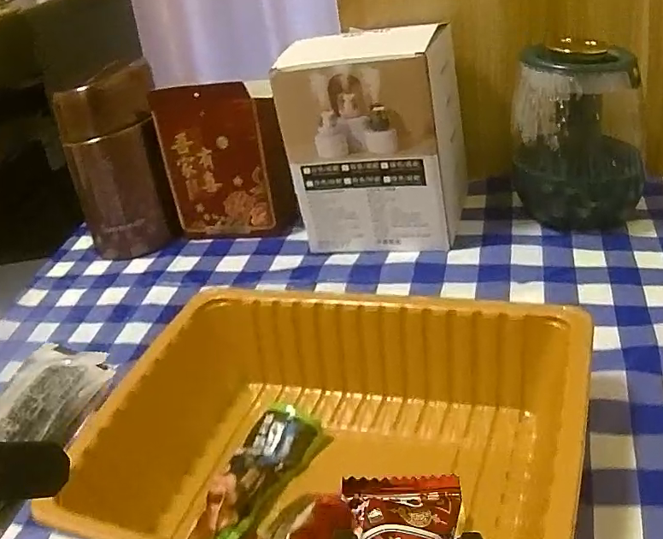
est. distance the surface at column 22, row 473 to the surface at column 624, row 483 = 306mm.
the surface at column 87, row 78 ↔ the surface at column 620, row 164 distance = 518mm.
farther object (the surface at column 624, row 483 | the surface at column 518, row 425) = The surface at column 518, row 425.
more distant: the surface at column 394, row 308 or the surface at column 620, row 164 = The surface at column 620, row 164.
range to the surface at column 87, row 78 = 608mm.
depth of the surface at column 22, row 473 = 184mm.
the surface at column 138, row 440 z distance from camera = 373mm.
